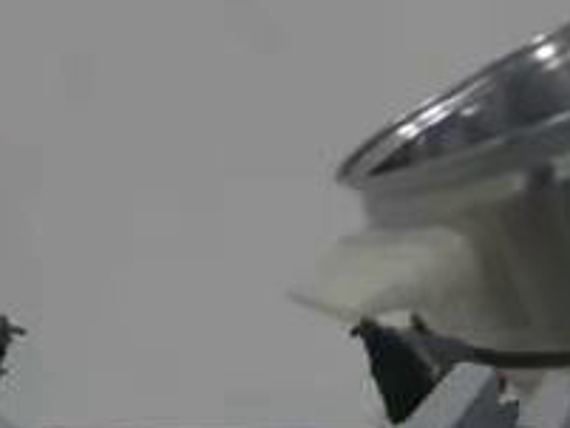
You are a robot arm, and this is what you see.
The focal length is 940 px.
range to the spot at (319, 208)	69.1 centimetres
measured depth of the spot at (123, 406)	66.9 centimetres
viewer distance to the spot at (92, 284)	65.6 centimetres
dist the spot at (509, 32) to the spot at (319, 208)	19.4 centimetres
depth to the spot at (63, 77)	63.7 centimetres
distance from the spot at (440, 301) to the spot at (32, 344)	40.3 centimetres
range offset the spot at (509, 32) behind the spot at (440, 301)	39.1 centimetres
the spot at (92, 284)–the spot at (123, 406) distance	9.0 centimetres
